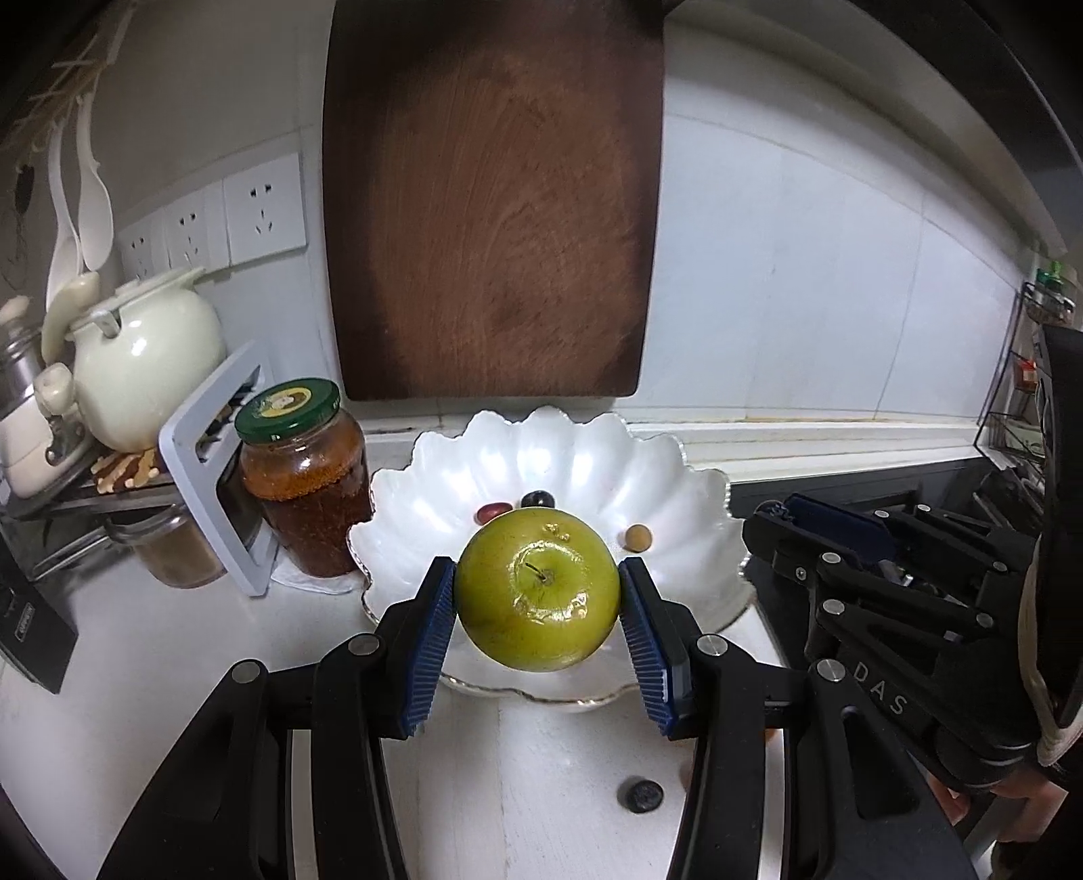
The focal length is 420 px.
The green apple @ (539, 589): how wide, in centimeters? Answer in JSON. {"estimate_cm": 4.3}
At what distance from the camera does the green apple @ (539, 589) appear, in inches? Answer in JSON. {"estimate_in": 3.9}
